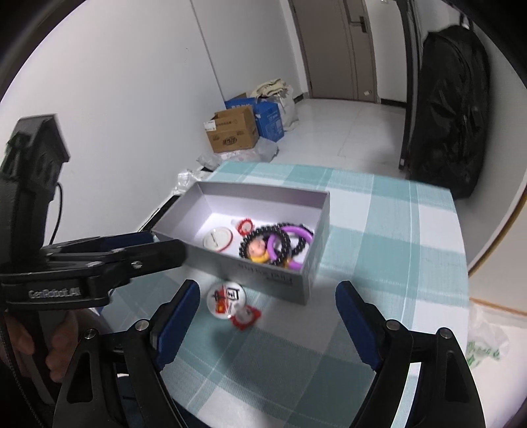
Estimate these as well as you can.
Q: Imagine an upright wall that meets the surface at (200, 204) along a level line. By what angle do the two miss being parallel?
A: 0°.
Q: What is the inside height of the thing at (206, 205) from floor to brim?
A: 0.059 m.
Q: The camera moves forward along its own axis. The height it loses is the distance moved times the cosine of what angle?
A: 48°.
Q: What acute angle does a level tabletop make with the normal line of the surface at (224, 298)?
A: 84°.
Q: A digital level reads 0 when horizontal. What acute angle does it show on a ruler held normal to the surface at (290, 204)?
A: 5°.
